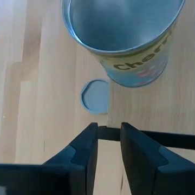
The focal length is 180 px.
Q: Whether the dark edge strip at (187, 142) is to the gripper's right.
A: Yep
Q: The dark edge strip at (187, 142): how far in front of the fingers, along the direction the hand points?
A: ~0.8 inches
